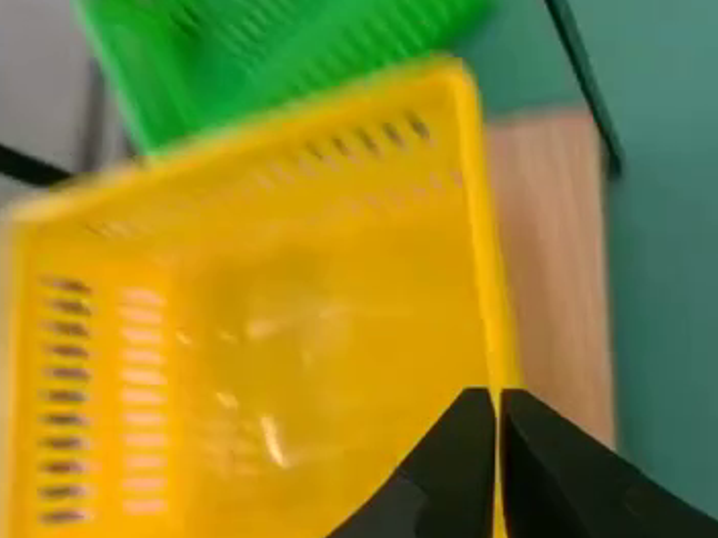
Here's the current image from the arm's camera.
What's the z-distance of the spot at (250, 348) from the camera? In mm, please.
Approx. 230mm
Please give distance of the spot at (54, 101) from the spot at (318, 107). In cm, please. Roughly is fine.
Approx. 154cm
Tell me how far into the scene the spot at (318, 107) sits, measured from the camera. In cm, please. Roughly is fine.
Approx. 16cm
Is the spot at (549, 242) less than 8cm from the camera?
No
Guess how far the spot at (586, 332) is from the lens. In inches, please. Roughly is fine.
Approx. 7in
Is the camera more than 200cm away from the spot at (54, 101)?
No
